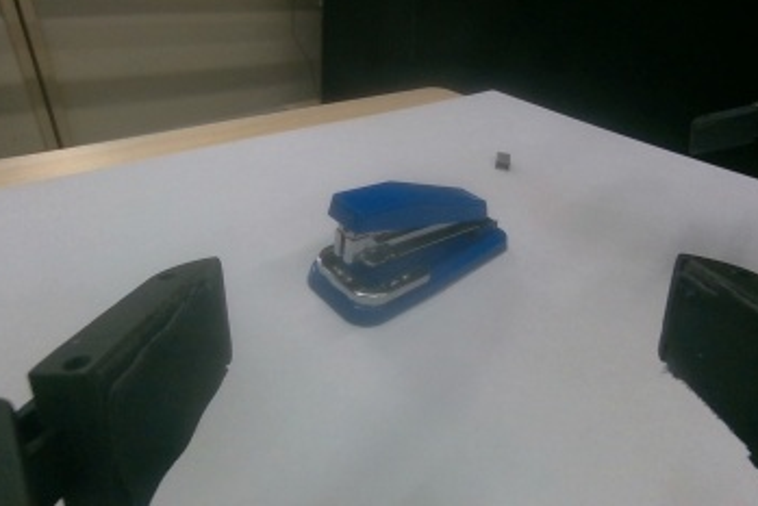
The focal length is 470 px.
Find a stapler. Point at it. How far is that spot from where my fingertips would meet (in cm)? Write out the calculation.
Where the fingertips would meet: pixel (438, 277), depth ~ 11.4 cm
Stapler: pixel (418, 235), depth ~ 27.6 cm
Ahead = object depth - fingertip depth = 27.6 - 11.4 = 16.2 cm
Right of the fingertips ~ 0.2 cm
Down from the fingertips ~ -1.3 cm
Total distance = sqrt(ahead**2 + right**2 + down**2) = sqrt(16.2**2 + 0.2**2 + (-1.3)**2) = 16.3 cm
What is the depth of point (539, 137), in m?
0.524
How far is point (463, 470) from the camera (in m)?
0.186
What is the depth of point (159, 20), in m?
1.331
